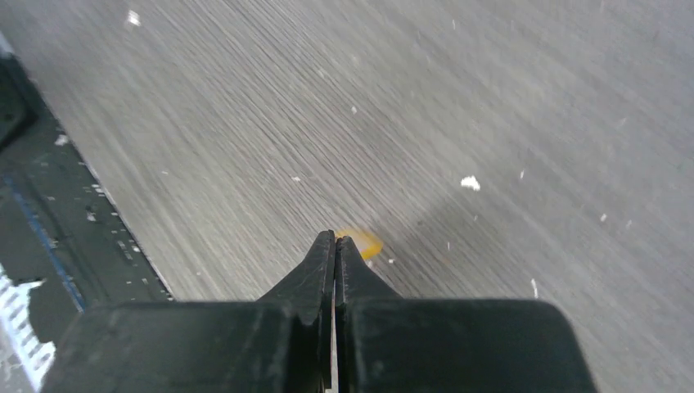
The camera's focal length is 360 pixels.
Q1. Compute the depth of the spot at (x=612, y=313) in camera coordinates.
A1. 17.6 cm

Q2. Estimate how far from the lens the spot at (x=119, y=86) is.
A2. 26.8 cm

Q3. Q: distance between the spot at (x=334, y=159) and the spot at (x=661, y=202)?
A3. 17.4 cm

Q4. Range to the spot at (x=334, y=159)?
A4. 22.0 cm

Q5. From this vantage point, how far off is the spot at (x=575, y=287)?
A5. 18.1 cm

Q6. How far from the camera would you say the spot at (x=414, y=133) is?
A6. 21.0 cm

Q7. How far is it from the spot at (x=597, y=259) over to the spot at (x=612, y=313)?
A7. 2.7 cm

